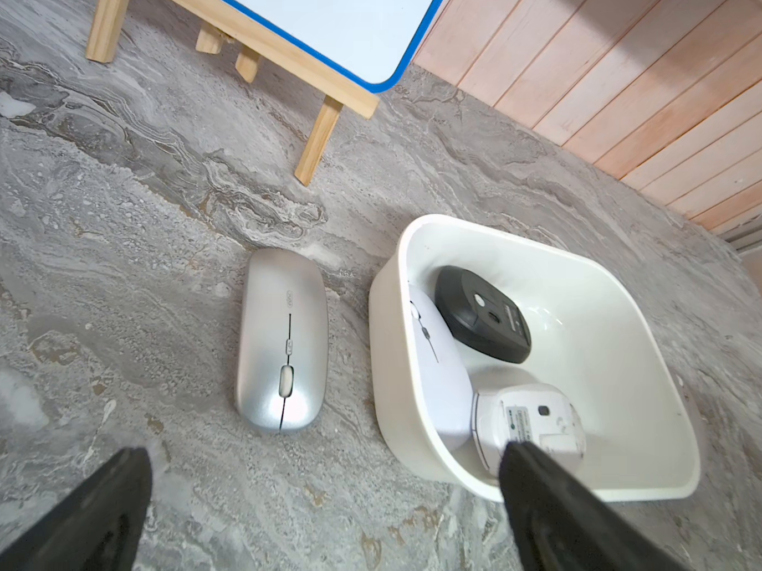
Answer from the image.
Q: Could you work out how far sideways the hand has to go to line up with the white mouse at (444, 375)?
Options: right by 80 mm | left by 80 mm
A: right by 80 mm
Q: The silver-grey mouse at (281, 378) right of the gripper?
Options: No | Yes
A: No
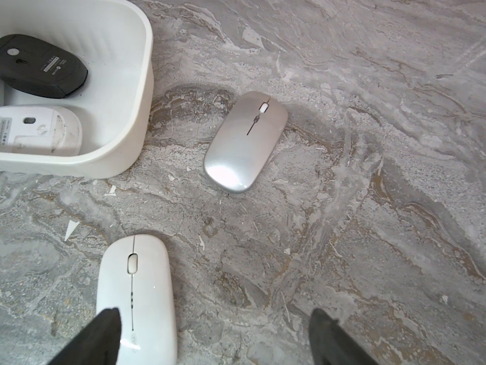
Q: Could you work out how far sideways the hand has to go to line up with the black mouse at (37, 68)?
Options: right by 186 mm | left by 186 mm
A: left by 186 mm
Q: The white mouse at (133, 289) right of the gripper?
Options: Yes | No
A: No
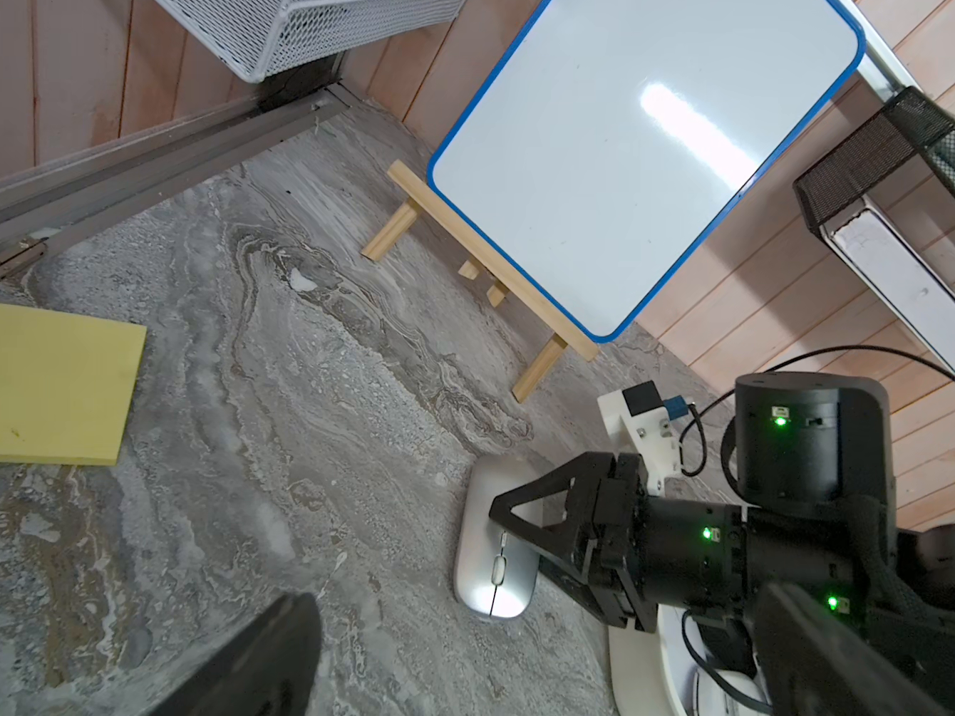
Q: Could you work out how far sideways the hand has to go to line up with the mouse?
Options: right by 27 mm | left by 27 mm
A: left by 27 mm
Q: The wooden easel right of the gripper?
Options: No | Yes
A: No
